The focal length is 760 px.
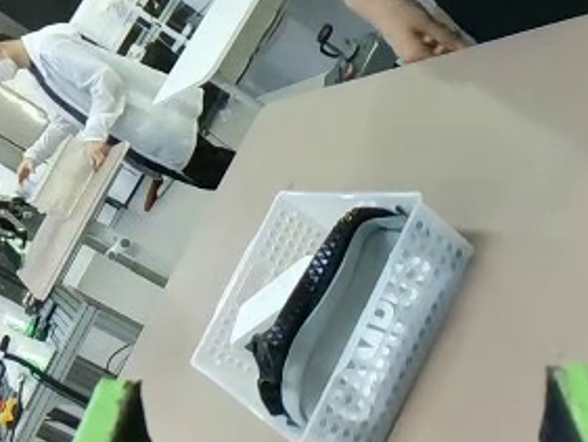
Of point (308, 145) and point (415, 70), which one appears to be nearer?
point (415, 70)

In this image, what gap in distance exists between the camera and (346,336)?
1.969ft

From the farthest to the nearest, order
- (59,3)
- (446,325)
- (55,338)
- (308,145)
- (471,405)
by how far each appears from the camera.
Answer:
(59,3), (55,338), (308,145), (446,325), (471,405)

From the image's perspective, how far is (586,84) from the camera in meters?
0.58

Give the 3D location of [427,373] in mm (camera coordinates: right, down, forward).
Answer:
(104, 121, 577)

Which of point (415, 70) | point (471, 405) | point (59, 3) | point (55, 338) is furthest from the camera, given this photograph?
point (59, 3)

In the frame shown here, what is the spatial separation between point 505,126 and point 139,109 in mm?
1974

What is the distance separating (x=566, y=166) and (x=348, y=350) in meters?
0.22

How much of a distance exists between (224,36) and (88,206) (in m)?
0.75

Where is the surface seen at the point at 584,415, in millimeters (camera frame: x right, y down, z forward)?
(55, 38, 133)

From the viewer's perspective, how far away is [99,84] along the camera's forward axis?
238.7 cm

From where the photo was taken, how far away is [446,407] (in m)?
0.54

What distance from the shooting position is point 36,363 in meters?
2.26

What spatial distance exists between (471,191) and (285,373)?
0.23 meters

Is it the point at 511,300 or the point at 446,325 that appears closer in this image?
the point at 511,300

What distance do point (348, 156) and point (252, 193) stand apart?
0.26 m

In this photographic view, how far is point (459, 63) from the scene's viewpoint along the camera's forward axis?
78.7 cm

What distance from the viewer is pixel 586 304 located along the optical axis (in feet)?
1.54

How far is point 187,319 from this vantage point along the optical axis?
1.10 m

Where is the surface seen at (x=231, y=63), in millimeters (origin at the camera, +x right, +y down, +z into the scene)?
(-160, -396, 1878)

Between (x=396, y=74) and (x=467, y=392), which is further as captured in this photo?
(x=396, y=74)

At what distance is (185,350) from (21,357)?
55.91 inches

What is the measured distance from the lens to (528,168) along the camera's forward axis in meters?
0.60
